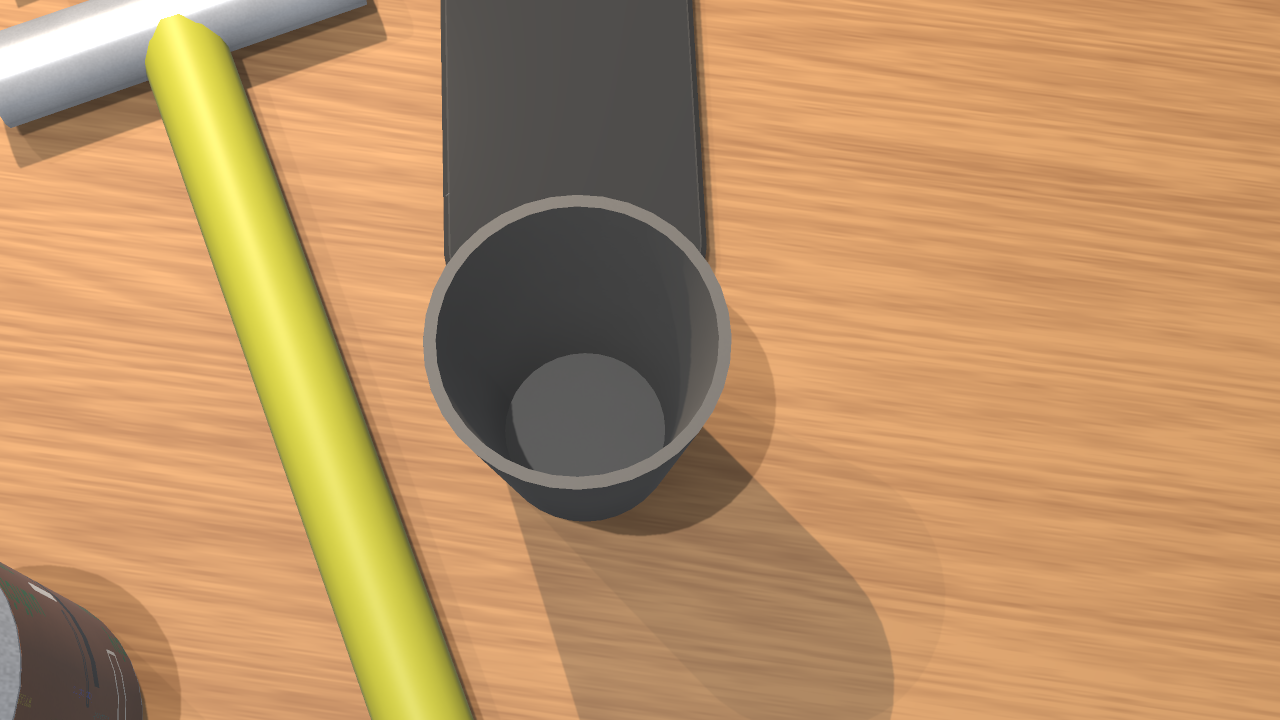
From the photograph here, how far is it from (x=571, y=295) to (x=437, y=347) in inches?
2.44

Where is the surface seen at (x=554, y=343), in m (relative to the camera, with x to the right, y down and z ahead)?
(-0.024, -0.005, 0.503)

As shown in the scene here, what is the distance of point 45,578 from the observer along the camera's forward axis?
1.632 feet

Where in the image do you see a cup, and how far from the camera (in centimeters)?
[578,351], 51.2 centimeters

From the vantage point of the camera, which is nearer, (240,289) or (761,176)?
(240,289)

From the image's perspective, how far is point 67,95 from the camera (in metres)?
0.52

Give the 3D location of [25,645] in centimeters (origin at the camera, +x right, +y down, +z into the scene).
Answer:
(-13.3, 6.2, 39.1)

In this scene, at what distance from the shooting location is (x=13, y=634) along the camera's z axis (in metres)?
0.39

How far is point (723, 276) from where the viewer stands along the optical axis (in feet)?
1.72

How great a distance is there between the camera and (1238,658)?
49.4 centimetres

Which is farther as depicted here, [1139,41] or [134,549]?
[1139,41]

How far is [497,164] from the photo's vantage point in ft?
1.72

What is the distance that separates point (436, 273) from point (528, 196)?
0.114 ft

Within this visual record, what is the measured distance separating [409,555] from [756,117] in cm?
16.7

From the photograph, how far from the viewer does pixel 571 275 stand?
46.8 cm

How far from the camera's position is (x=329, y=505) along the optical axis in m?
0.48

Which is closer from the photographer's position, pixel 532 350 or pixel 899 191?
pixel 532 350

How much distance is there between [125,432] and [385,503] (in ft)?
0.27
